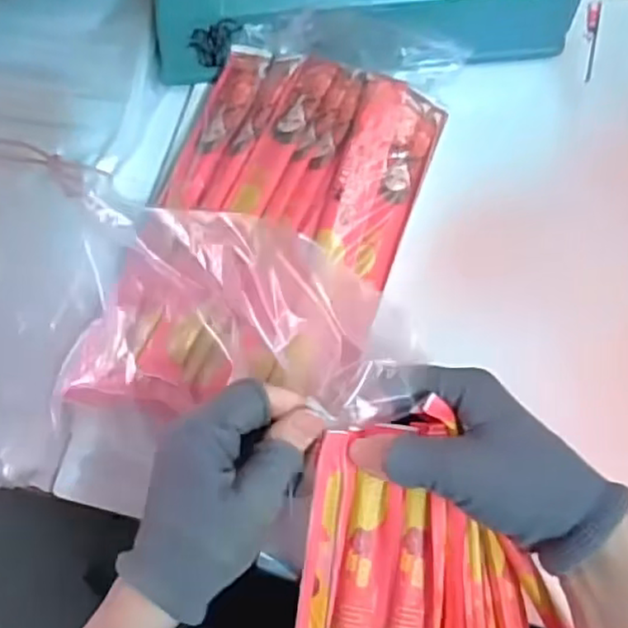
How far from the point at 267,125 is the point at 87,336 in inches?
7.43

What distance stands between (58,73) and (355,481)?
1.284 feet

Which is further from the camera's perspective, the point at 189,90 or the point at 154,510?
the point at 189,90

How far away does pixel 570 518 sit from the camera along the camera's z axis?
0.911ft

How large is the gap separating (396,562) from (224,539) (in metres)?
0.085

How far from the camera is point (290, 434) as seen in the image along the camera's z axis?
0.315 metres

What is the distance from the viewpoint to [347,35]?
1.626 ft

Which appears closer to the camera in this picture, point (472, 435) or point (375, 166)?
point (472, 435)

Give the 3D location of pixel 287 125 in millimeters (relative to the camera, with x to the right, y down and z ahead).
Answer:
(-20, -123, 466)

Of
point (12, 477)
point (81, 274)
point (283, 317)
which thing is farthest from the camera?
point (81, 274)

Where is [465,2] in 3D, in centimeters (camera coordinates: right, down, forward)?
(10.3, -21.2, 50.1)

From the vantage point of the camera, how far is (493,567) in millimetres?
317

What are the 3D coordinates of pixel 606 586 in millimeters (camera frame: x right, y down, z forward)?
(125, 118, 278)

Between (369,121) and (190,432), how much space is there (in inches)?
10.26

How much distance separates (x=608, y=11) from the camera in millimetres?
577

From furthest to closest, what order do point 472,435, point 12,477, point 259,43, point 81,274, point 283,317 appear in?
point 259,43
point 81,274
point 12,477
point 283,317
point 472,435

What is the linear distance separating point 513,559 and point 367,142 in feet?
0.908

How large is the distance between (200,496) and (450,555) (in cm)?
12.1

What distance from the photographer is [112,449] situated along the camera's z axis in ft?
1.293

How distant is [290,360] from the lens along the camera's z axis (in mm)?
348

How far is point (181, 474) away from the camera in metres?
0.298

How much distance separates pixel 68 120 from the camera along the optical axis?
1.760ft

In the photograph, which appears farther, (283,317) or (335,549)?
(283,317)
